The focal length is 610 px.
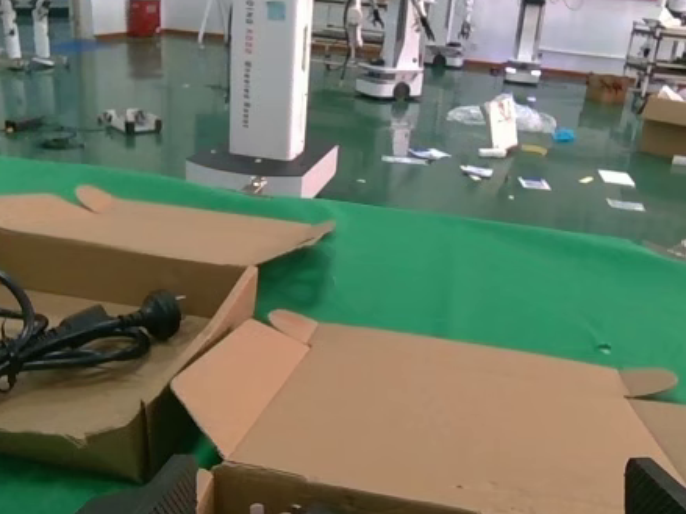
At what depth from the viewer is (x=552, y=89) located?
631.3 cm

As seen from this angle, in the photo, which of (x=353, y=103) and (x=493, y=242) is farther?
(x=353, y=103)

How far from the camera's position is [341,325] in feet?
1.689

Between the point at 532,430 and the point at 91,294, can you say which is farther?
the point at 91,294

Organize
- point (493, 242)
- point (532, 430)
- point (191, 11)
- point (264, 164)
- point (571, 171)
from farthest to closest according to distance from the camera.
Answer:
point (191, 11) > point (571, 171) > point (264, 164) > point (493, 242) > point (532, 430)

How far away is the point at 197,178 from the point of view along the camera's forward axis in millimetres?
2487

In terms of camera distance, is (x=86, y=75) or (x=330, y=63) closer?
(x=86, y=75)

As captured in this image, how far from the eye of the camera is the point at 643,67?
226.28 inches

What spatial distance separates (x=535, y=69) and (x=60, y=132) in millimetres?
4802

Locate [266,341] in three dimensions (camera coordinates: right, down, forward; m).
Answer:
(-0.054, 0.059, 0.438)

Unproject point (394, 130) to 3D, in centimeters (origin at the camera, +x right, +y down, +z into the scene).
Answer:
(37.2, -91.5, 437.2)

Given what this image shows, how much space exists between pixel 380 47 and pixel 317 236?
5.131m

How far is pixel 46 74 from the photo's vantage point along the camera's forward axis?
513.6 cm

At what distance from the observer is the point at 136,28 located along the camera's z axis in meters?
6.732

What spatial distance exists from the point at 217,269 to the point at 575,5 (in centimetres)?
673.9

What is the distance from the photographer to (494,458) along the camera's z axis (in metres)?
0.339

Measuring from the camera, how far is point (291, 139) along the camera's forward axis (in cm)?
258.6

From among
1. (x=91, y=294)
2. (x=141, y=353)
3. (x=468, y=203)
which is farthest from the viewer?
(x=468, y=203)

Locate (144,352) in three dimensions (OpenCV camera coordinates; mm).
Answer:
(-145, 69, 458)

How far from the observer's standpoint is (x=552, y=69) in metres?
6.434

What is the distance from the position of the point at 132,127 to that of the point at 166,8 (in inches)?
153.14

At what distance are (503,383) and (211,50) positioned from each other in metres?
6.954

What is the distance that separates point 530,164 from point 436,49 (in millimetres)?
3267
